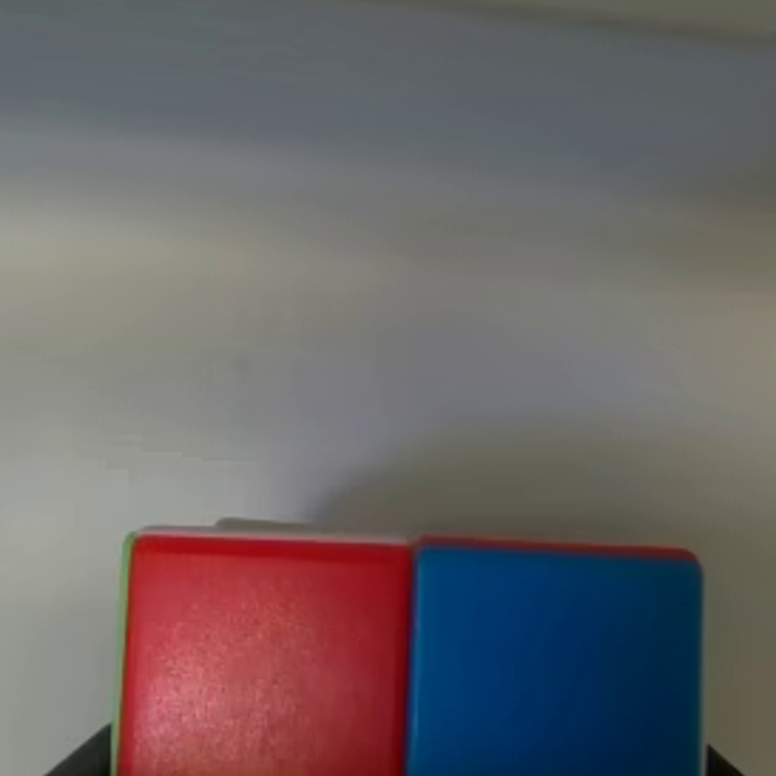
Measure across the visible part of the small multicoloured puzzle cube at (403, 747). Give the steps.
Actual size ≈ 4.9 cm
Edge pixels: (117, 747), (700, 747)
Apparent size = 700 - 117 = 583 px
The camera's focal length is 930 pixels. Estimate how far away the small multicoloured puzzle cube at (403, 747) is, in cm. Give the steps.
Distance = focal length · actual size / apparent size = 930 · 4.9 / 583 = 7.8 cm
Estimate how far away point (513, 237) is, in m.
0.170
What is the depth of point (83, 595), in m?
0.142
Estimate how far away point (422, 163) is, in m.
0.175
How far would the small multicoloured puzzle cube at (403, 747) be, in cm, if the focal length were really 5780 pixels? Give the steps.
Distance = focal length · actual size / apparent size = 5780 · 4.9 / 583 = 48.6 cm
